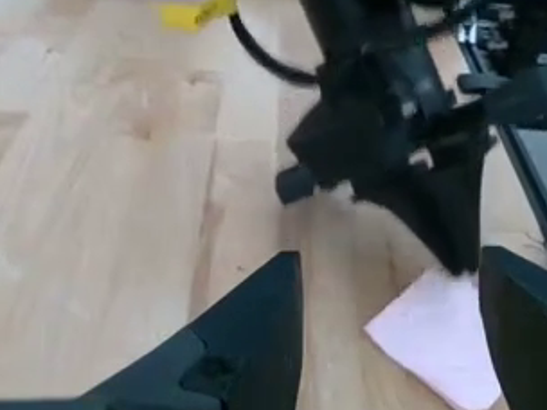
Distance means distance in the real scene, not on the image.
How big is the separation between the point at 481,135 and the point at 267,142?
188 mm

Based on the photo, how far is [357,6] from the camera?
29.4 centimetres

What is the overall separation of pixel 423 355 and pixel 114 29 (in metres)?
0.41

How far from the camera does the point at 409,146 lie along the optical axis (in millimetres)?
295

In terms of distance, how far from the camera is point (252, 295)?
0.09 metres

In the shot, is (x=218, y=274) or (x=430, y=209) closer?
(x=430, y=209)

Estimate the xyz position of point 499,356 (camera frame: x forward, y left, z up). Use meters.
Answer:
(0.094, -0.037, -0.025)

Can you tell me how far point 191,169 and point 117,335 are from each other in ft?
0.45

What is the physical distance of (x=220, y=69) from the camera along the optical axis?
0.52 m

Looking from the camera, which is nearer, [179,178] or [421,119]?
[421,119]

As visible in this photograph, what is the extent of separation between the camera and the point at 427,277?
35.2 centimetres

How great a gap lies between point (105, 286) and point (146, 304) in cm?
2.7

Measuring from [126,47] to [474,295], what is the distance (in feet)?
1.22

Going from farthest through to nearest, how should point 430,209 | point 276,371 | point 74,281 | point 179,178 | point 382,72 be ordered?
point 179,178 → point 74,281 → point 430,209 → point 382,72 → point 276,371

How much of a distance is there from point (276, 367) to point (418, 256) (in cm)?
30.0

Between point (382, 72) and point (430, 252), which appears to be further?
point (430, 252)

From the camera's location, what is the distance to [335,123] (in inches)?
11.06

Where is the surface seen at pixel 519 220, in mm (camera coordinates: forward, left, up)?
(396, -173, -11)

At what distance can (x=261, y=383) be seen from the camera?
0.07m

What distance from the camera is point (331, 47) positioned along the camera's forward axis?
0.992ft

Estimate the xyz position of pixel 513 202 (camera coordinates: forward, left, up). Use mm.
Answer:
(408, -174, 2)

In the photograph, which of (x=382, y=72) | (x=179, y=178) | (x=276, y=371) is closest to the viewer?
(x=276, y=371)

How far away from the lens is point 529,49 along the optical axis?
27.43 inches
